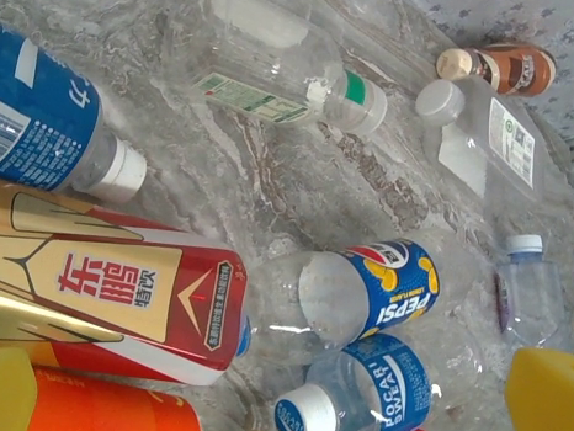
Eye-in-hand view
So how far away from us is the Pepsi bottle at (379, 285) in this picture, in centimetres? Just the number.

29.3

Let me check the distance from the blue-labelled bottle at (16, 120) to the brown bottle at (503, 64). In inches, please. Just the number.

19.3

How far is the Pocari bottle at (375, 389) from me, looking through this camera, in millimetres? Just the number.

276

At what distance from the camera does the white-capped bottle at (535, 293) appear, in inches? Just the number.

18.8

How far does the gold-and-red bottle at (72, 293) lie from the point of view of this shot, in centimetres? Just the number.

17.0

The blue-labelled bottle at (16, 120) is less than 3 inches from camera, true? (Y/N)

N

